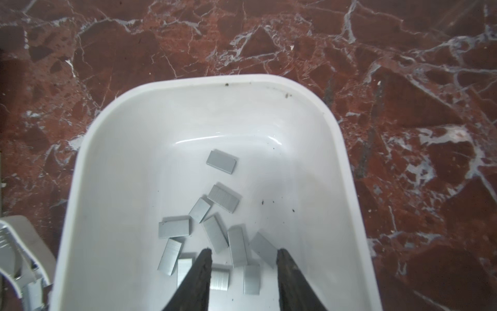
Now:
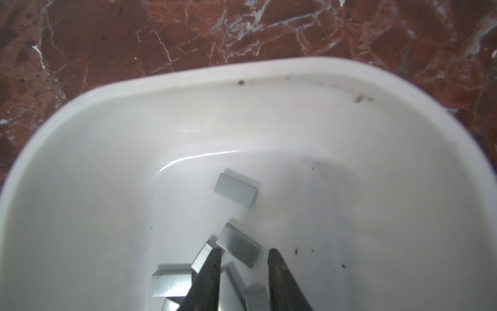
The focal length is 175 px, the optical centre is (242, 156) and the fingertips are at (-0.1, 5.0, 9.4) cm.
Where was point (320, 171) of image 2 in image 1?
[278, 150]
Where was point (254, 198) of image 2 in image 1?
[234, 167]
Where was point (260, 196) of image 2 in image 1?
[238, 166]
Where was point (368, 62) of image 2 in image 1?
[308, 84]
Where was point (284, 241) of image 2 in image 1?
[255, 196]
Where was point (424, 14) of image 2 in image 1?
[340, 58]
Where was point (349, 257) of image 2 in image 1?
[297, 205]
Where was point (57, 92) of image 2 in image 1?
[84, 94]
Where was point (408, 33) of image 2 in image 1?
[331, 68]
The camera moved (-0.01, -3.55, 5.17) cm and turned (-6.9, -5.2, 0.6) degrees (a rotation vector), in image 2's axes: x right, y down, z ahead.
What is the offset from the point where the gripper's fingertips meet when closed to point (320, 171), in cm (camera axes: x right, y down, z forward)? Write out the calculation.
Match in image 1: (278, 150)
Lens distortion: small
Without the rotation = (278, 150) rotated by (6.9, 5.2, -0.6) degrees = (295, 128)
Parallax in y = 128 - 171 = -43 px
Pixels from centre = 128 - 156 = -28 px
Depth = (focal length * move down - pixels from centre * move ahead) / parallax = (175 * (-3.55) - (-28) * 5.17) / (-43) = (-621.25 - (-144.76)) / (-43) = -476.49 / (-43) = 11.1 cm
Right of the camera = (x - centre x) * depth / focal length = (320 - 242) * 11.1 / 175 = 4.9 cm
Down from the camera = (y - centre y) * depth / focal length = (171 - 156) * 11.1 / 175 = 1.0 cm
Offset = (right, down, depth) - fingertips = (4.9, 1.0, 11.1) - (-0.1, 5.0, 9.4) = (5.0, -4.0, 1.7) cm
If I closed now, would that point be between the fingertips? no
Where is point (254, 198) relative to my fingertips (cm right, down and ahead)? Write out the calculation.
Match in image 1: (234, 167)
Lens distortion: small
Without the rotation = (234, 167) rotated by (6.9, 5.2, -0.6) degrees = (250, 146)
Parallax in y = 146 - 198 = -52 px
Pixels from centre = 146 - 156 = -10 px
Depth = (focal length * move down - pixels from centre * move ahead) / parallax = (175 * (-3.55) - (-10) * 5.17) / (-52) = (-621.25 - (-51.7)) / (-52) = -569.55 / (-52) = 11.0 cm
Right of the camera ~ 0.8 cm
Down from the camera ~ 2.4 cm
Offset = (right, down, depth) - fingertips = (0.8, 2.4, 11.0) - (-0.1, 5.0, 9.4) = (0.9, -2.6, 1.6) cm
If I closed now, would that point be between the fingertips? no
